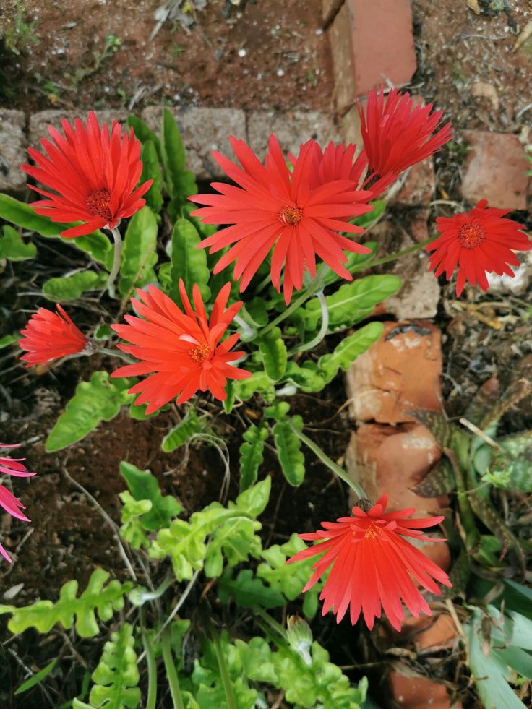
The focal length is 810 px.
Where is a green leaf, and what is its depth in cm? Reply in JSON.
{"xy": [73, 606], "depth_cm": 64.9}
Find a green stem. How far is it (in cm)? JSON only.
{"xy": [391, 256], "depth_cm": 64.0}
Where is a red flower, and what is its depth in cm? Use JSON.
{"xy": [285, 211], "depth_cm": 51.0}
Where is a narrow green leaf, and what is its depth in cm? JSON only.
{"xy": [139, 251], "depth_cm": 66.8}
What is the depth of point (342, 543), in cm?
54.0
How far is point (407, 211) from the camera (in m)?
0.748
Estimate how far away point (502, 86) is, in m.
0.803
